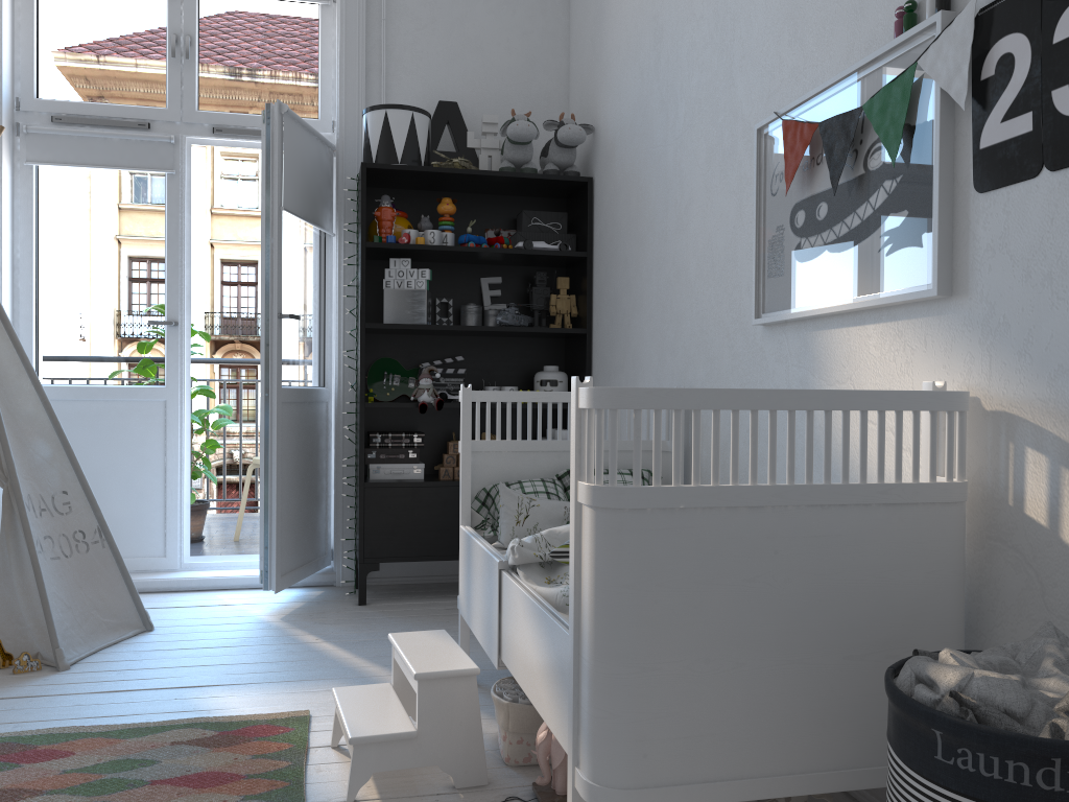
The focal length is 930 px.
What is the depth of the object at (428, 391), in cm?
355.6
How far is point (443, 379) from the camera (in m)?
3.811
